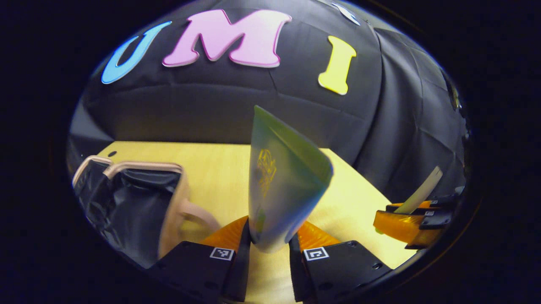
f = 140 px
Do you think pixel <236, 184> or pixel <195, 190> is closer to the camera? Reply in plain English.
Pixel <195, 190> is nearer.

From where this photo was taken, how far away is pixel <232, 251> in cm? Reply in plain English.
Depth: 6.2 centimeters.

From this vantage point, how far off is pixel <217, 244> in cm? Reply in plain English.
Depth: 7.0 centimeters.

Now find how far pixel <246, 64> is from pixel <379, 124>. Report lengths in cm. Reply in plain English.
That's roughly 69.5 centimeters.

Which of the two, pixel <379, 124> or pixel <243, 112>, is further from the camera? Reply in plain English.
Farther: pixel <379, 124>

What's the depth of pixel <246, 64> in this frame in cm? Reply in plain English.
Looks like 31.1 centimeters.

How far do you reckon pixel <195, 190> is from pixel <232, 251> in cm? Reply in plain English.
Best guess: 26.9 centimeters.

